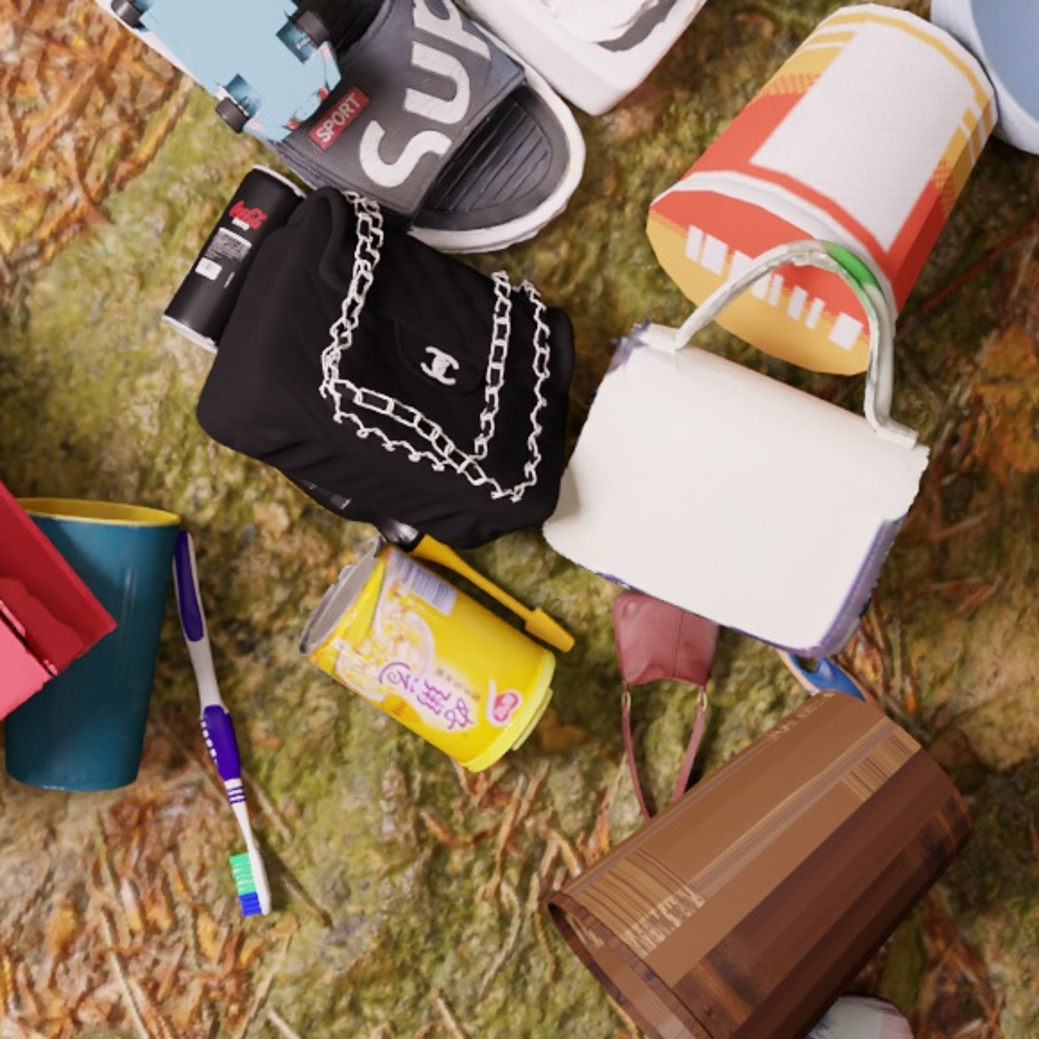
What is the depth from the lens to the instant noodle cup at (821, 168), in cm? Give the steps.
Opposite edges: (914, 14), (730, 333)
Real size parallel to the image plane ≈ 16.8 cm
Size in pixels = √((914 − 730)² + (333 − 14)²) = 368 px
Focal length ≈ 1640 px
Depth = focal length × real size / size in pixels = 1640 × 16.8 / 368 = 74.9 cm
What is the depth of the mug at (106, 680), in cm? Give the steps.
Opposite edges: (101, 501), (79, 793)
Real size parallel to the image plane ≈ 13.0 cm
Size in pixels = √((101 − 79)² + (793 − 501)²) = 293 px
Depth = focal length × real size / size in pixels = 1640 × 13.0 / 293 = 72.8 cm
